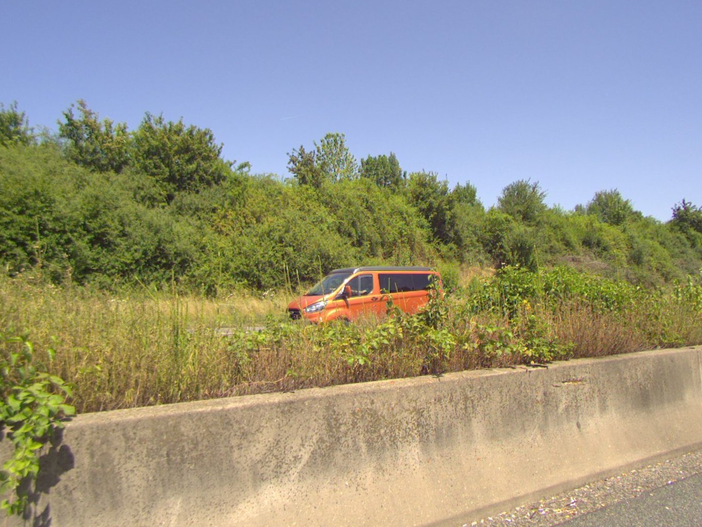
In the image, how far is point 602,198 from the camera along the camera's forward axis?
55638mm

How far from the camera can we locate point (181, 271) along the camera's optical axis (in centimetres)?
2369

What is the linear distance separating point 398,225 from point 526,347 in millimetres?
31219

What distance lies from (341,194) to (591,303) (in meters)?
27.3

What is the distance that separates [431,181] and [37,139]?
25608mm

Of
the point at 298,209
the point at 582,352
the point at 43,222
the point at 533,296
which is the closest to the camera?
the point at 582,352

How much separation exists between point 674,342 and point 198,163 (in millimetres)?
27024

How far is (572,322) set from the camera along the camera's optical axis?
14.0 ft

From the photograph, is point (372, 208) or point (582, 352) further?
point (372, 208)

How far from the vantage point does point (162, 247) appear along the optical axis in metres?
23.2

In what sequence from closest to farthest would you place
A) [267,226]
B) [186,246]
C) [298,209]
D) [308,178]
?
1. [186,246]
2. [267,226]
3. [298,209]
4. [308,178]

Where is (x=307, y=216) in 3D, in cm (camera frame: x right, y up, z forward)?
(-238, 247, 2682)

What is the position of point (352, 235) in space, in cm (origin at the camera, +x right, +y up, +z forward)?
(7, 162, 3009)

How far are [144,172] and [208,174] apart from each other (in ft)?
12.7

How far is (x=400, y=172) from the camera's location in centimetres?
4660

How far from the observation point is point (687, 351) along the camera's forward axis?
489 cm

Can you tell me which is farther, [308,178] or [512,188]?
[512,188]

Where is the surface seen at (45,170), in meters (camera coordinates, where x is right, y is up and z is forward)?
(-14.73, 4.29, 23.34)

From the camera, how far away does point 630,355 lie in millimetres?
4299

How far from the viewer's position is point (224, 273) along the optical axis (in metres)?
24.5

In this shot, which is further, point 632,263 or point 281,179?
point 632,263

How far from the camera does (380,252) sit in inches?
1327

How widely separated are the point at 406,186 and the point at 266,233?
580 inches
